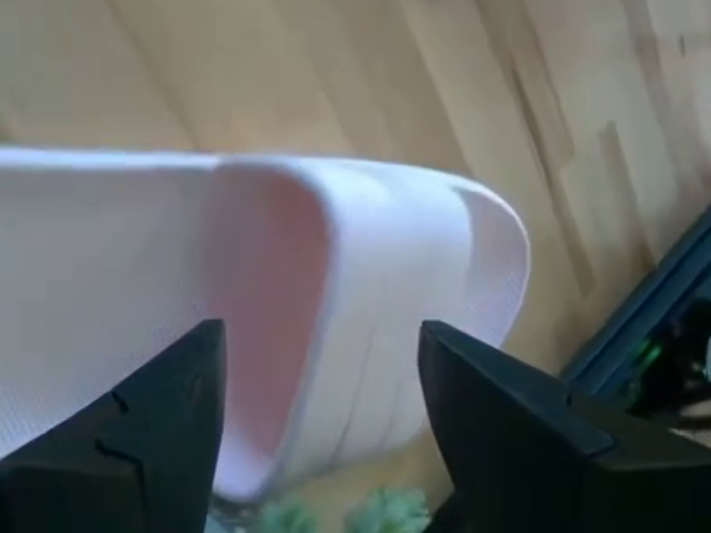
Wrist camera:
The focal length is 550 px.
Input: Is the surface at (142,32) farther from the camera than the surface at (545,269), or is it the other way around?
Output: The surface at (545,269)
Input: For the log: distance between the surface at (523,431) and the surface at (84,64)?
Output: 0.143 meters
Input: depth of the surface at (84,64)
Output: 0.145 meters
Input: Compute the norm of the vector from the surface at (310,133) to the surface at (142,32).
Output: 0.064 meters
Input: is the surface at (436,19) more distant from the lens than the surface at (523,431)
(Y/N)
Output: Y
Input: Depth estimate for the surface at (310,133), please.
Output: 0.189 meters
Input: What distance separates the surface at (545,269) from the surface at (436,19)?
Output: 0.130 meters
Input: What's the camera's distance to the surface at (397,135)?
Output: 0.211 meters
